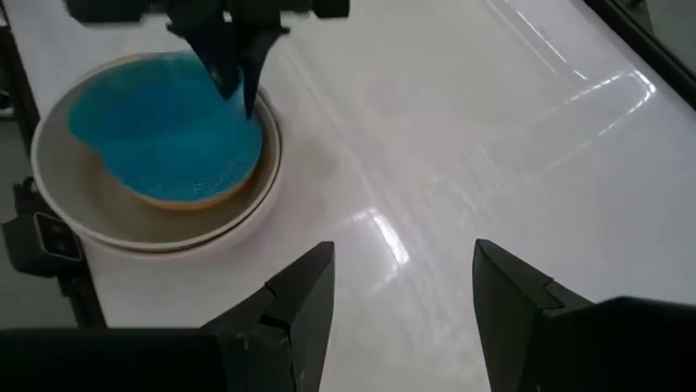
I'd like to know the distance between the teal-blue bowl at [163, 137] and the spot at [88, 192].
(a) 5.6 inches
(b) 2.9 inches
b
Could you figure out which of the spot at [689, 185] and the teal-blue bowl at [163, 137] is farther away?
(a) the spot at [689, 185]
(b) the teal-blue bowl at [163, 137]
a
What's the z-distance of the spot at [148, 129] from the camera?
(a) 7.7 inches
(b) 11.4 inches
(c) 16.8 inches
b
how far is it the spot at [463, 100] to the spot at [689, 185]
(a) 7.7 inches
(b) 22.9 inches
(c) 15.9 inches
(d) 11.1 inches
d
